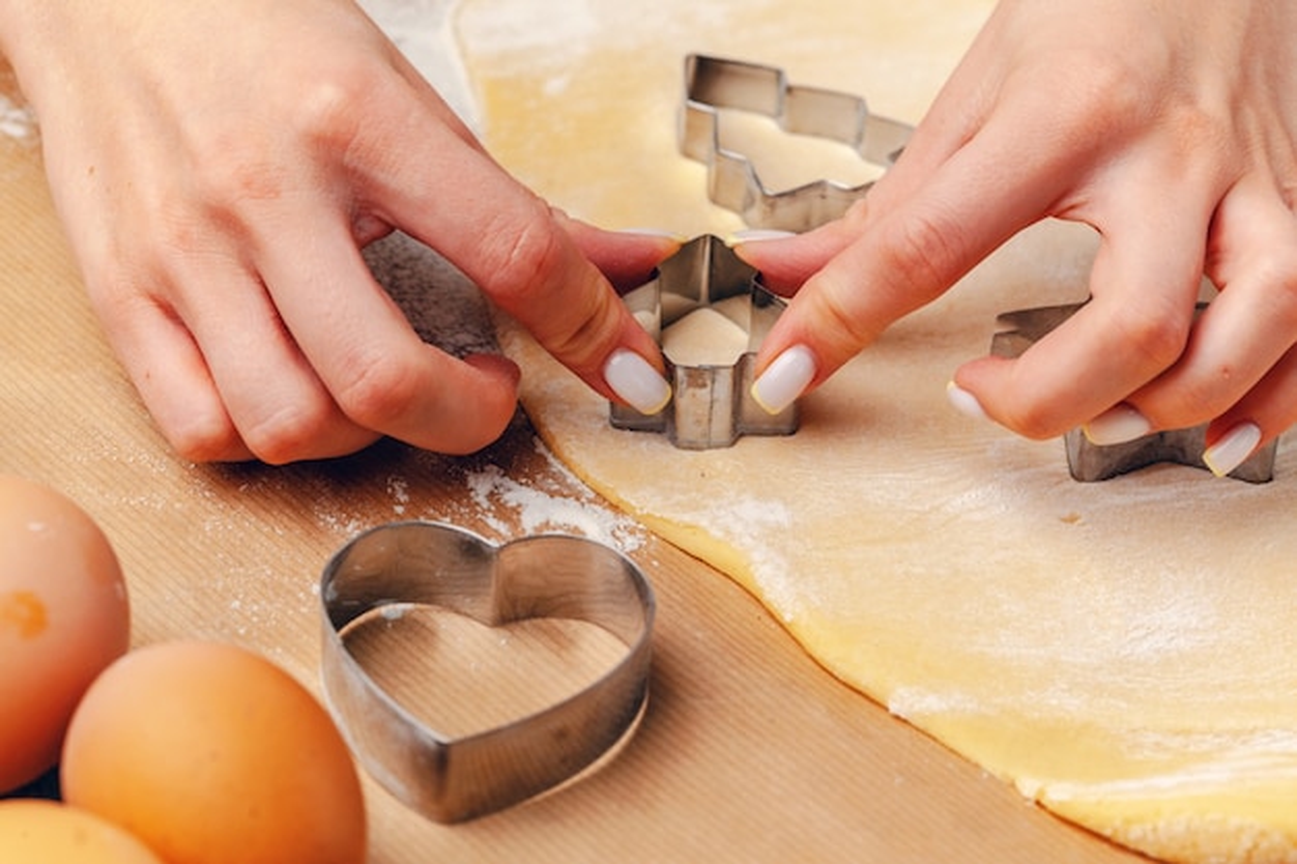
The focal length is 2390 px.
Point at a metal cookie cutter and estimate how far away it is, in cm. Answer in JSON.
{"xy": [483, 601], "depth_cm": 45.4}
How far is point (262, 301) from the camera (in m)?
0.47
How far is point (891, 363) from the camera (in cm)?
51.7
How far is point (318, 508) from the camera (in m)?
0.48
